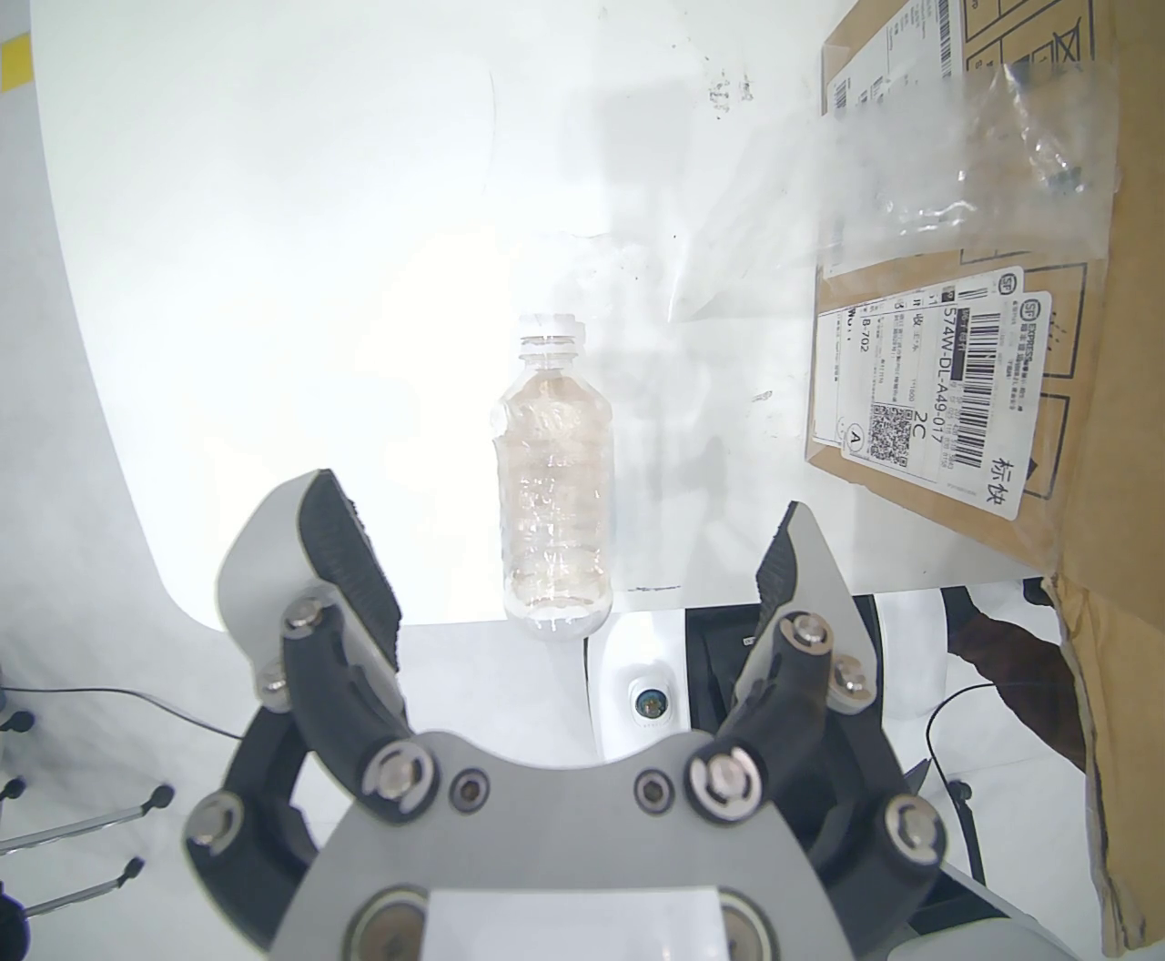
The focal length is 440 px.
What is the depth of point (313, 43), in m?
0.213
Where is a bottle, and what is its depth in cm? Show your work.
Location: (552, 425)
Opposite edges: (553, 314), (553, 638)
Size in pixels = 638 - 314 = 324 px
Real size ≈ 18.0 cm
Distance from the camera = focal length × real size / size in pixels = 440 × 18.0 / 324 = 24.4 cm
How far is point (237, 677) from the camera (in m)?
1.022
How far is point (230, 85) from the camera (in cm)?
21.8
